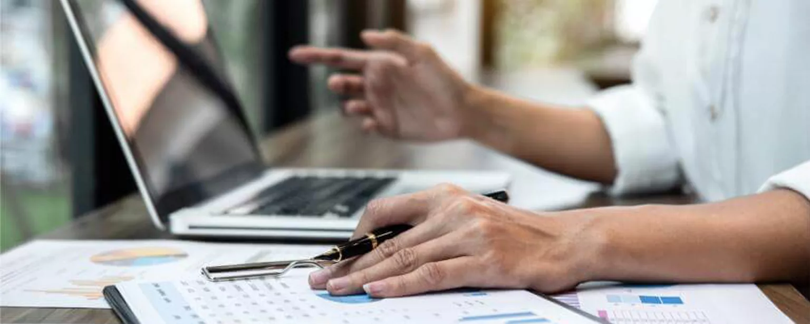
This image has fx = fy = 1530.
<question>From where this photo was taken, how far away is the laptop keyboard, in feet? Answer in a sentence.</question>
<answer>The laptop keyboard appears at a camera distance of 4.4 ft.</answer>
